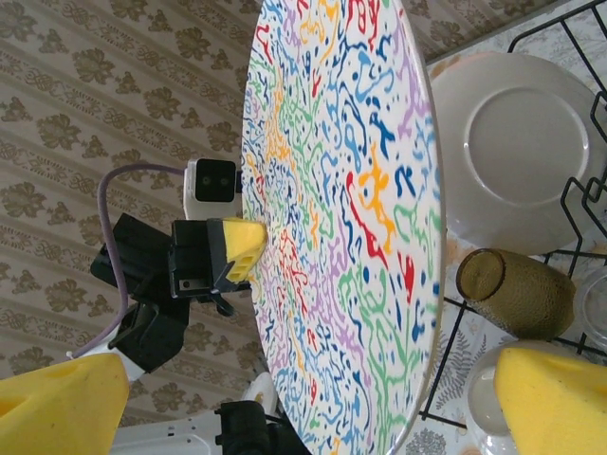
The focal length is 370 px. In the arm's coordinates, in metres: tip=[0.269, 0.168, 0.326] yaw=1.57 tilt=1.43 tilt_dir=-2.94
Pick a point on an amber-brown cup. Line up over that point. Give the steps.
Amber-brown cup: at (517, 289)
Where the gripper would land: (407, 402)
Gap right in the image ≈ -0.017 m (measured in the arm's xy plane; from this camera angle, the point appears right of the landing spot)
Gap up in the image ≈ 0.145 m
Image right, in the arm's axes = (cos(yaw), sin(yaw)) = (cos(1.57), sin(1.57)) = (0.001, 1.000)
Image up, in the arm's axes = (-sin(yaw), cos(yaw)) = (-1.000, 0.001)
Move = gap right × image right + gap up × image up = -0.017 × (0.001, 1.000) + 0.145 × (-1.000, 0.001) = (-0.145, -0.017) m
Target = tip + move = (0.269, 0.168) + (-0.145, -0.017) = (0.124, 0.151) m
Distance to move = √((-0.145)² + (-0.017)²) = 0.146 m
Lined up before moving (within 0.02 m)? 0.146 ≥ 0.02, so no
